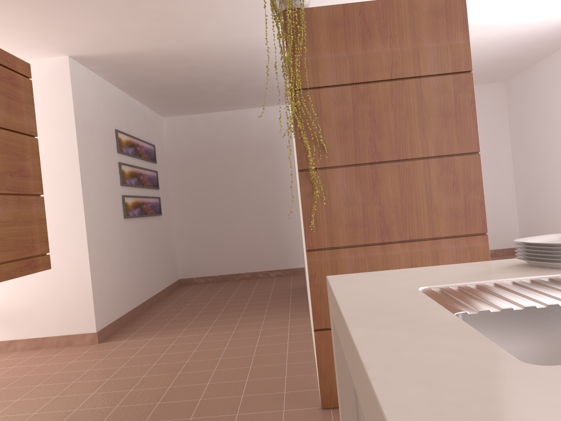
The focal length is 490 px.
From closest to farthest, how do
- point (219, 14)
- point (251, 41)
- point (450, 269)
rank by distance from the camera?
1. point (450, 269)
2. point (219, 14)
3. point (251, 41)

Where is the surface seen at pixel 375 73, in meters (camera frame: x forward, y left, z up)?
(2.40, -0.47, 0.68)

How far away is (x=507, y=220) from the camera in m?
7.04

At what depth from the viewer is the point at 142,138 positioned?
607cm

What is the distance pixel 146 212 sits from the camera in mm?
5891

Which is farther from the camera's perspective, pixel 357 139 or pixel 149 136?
pixel 149 136

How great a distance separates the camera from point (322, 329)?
2.45m

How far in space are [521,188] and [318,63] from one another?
5479mm

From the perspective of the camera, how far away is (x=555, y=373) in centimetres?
60

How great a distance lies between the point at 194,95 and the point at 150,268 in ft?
7.17

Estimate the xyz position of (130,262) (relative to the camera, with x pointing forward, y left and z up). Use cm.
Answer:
(522, 161, -56)

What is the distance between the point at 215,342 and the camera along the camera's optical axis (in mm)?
3868

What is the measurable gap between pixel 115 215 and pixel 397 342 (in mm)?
4528

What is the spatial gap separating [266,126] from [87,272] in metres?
3.72

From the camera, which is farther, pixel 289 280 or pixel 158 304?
pixel 289 280

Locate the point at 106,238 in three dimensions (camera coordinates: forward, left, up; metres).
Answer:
(4.61, 1.66, -0.27)

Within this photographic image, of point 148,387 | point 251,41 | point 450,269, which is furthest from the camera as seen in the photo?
point 251,41

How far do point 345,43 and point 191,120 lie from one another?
507 centimetres

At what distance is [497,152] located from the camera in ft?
23.1

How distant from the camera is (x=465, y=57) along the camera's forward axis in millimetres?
2384

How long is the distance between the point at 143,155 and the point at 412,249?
14.4ft

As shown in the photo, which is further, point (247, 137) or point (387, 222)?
point (247, 137)

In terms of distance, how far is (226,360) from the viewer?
3.38m
